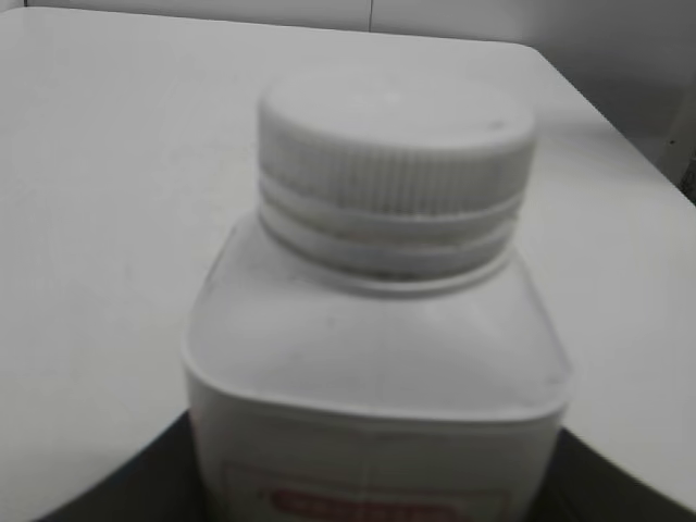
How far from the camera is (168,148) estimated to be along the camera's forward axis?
12.26 inches

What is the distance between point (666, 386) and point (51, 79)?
1.343 feet

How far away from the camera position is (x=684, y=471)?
16.6 cm

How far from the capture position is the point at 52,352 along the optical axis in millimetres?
180

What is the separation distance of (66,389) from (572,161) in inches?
11.87

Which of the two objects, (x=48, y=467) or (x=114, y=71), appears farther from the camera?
(x=114, y=71)

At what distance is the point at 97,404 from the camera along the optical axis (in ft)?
0.543

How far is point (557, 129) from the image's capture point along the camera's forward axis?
0.378 m

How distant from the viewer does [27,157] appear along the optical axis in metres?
0.290

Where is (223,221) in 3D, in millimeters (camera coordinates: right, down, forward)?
(-59, -10, 255)

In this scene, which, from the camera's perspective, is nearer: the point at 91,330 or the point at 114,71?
the point at 91,330

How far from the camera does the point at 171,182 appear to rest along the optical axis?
28.1 centimetres

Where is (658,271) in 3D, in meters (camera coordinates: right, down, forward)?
(0.143, 0.013, 0.248)

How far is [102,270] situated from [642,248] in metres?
0.247

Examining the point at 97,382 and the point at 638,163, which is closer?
the point at 97,382

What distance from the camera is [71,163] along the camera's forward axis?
28.9 cm

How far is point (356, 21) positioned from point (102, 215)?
42.9 cm

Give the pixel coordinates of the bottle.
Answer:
(376,370)
